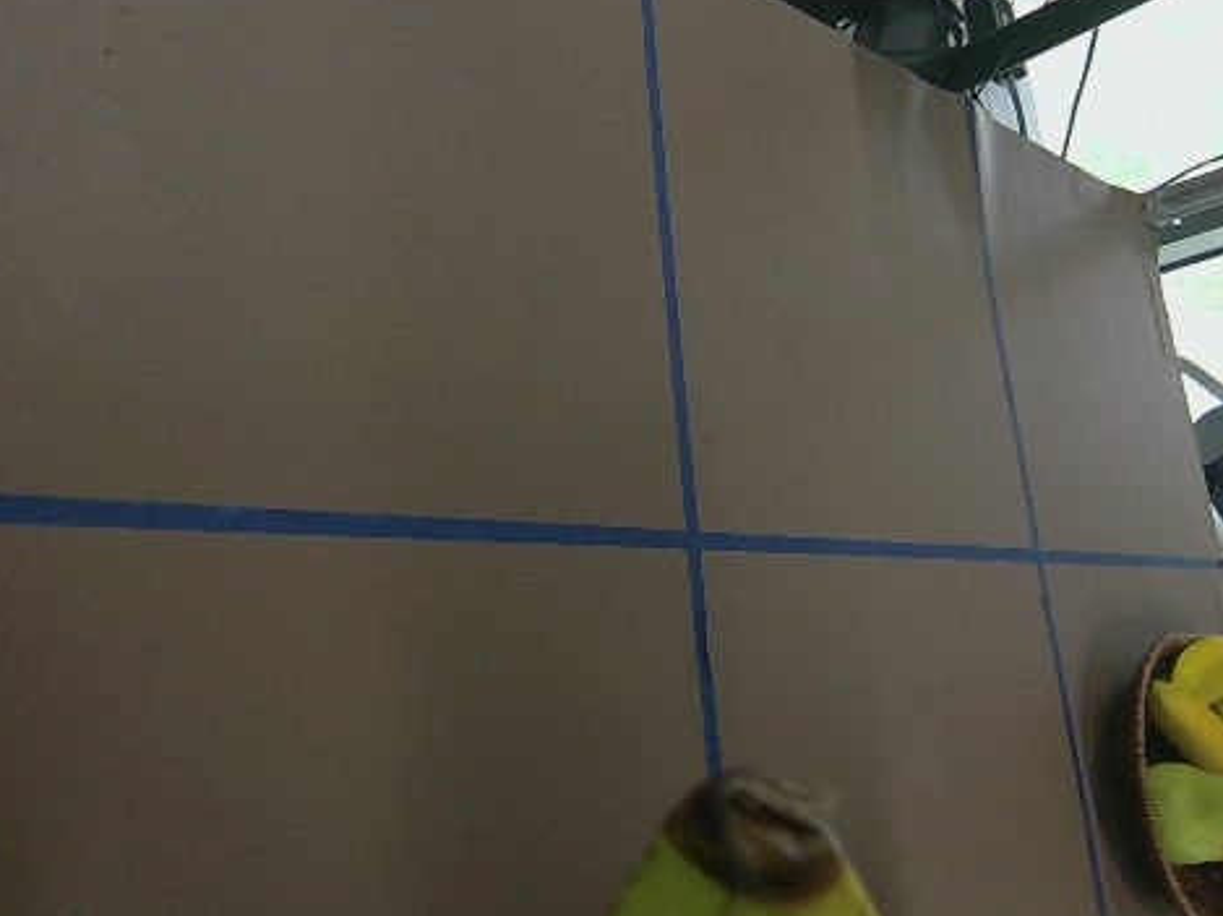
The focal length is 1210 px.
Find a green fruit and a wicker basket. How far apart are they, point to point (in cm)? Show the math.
Green fruit: pixel (1200, 807), depth ~ 88.9 cm
Wicker basket: pixel (1208, 899), depth ~ 94.0 cm
Difference across the image ~ 9.7 cm
Depth difference = 94.0 - 88.9 = 5.1 cm
Total distance = sqrt(difference across the image**2 + depth difference**2) = sqrt(9.7**2 + 5.1**2) = 11.0 cm
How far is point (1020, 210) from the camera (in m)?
1.084
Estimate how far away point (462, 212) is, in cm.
59.7
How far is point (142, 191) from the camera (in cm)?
47.6
